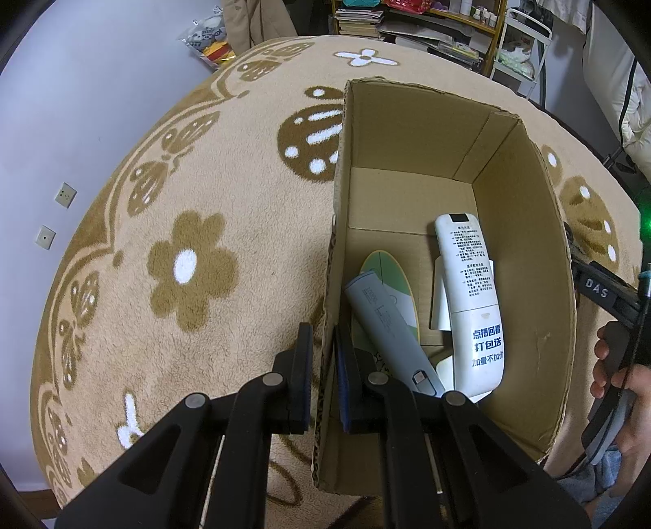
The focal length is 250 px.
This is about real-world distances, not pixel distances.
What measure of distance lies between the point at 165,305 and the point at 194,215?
10.1 centimetres

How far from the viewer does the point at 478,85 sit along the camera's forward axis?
0.948ft

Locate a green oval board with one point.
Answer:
(390, 280)

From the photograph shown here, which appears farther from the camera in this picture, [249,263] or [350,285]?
[249,263]

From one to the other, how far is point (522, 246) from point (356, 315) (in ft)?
0.457

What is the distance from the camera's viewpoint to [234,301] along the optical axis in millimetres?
211

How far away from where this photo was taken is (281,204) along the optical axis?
23.4 centimetres

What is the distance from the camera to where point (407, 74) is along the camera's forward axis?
294mm

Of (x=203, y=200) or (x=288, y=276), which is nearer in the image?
(x=288, y=276)

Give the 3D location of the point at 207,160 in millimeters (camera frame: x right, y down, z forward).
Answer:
(-142, -130, 269)

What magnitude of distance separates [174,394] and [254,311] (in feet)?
0.397

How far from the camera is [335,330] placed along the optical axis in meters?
0.112

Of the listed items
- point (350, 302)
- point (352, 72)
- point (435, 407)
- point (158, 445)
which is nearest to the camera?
point (158, 445)

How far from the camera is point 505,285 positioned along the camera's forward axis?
0.166 m

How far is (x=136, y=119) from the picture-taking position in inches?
29.00

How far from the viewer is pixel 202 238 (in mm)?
235

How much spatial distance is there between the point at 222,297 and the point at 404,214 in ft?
0.598

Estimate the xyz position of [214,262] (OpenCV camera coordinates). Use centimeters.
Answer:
(-10.3, -0.3, 22.5)
